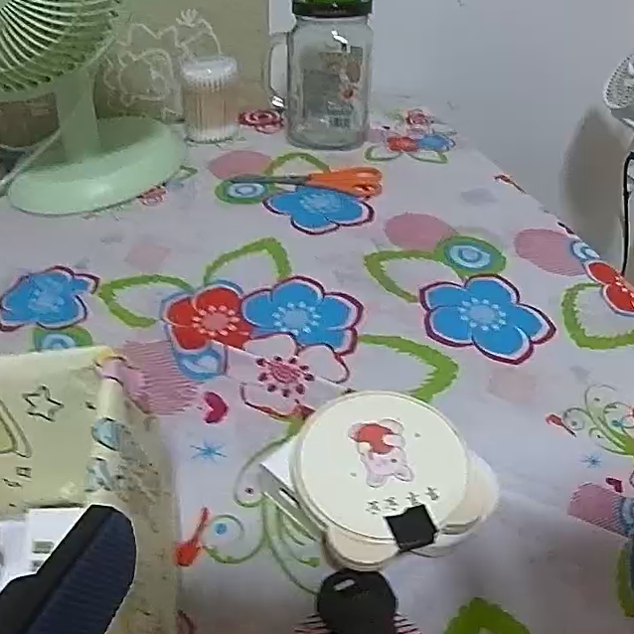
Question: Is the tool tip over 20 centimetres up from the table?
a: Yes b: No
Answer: b

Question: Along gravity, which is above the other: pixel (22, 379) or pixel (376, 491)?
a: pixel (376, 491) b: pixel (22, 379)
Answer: b

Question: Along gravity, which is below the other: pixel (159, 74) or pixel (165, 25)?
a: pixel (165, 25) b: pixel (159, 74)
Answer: b

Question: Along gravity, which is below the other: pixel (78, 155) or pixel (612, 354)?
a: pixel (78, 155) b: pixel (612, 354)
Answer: b

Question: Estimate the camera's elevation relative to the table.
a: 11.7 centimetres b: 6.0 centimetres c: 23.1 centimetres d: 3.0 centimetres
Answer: c

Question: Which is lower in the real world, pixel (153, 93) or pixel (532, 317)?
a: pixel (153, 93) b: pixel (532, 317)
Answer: b

